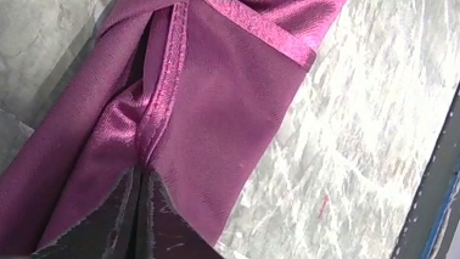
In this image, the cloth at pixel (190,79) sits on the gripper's right.
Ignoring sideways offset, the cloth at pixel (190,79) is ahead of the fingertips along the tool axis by 4 cm.
